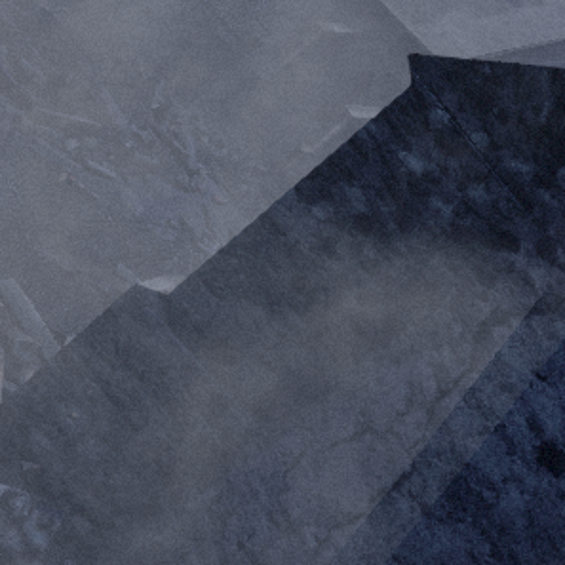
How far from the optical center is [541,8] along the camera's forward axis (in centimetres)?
2131

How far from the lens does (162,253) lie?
10287mm

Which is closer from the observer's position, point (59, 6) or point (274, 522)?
point (274, 522)

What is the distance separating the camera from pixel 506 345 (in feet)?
12.2

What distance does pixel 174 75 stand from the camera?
18.0 meters

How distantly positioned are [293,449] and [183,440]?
89cm

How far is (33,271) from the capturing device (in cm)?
740

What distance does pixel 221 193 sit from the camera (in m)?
16.5

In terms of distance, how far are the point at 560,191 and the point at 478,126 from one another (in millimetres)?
700

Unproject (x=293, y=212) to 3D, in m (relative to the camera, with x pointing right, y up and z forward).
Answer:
(0.10, 0.50, 4.26)

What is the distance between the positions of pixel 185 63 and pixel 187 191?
5.64m

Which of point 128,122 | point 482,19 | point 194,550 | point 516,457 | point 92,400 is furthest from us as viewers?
point 482,19

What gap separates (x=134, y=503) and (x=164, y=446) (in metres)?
0.55

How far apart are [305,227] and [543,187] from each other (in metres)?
1.64

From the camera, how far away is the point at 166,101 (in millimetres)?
16602

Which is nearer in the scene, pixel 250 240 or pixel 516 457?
pixel 516 457

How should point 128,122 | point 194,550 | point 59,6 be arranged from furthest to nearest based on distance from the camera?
point 59,6, point 128,122, point 194,550

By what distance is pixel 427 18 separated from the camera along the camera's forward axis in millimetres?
20722

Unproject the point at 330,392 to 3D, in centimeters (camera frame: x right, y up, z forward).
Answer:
(36, -78, 434)

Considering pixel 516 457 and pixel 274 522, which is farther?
pixel 274 522

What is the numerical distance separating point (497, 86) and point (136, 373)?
129 inches

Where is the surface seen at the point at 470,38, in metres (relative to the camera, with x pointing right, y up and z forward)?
(6.43, 8.30, 19.86)

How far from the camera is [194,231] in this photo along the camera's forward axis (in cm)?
1296
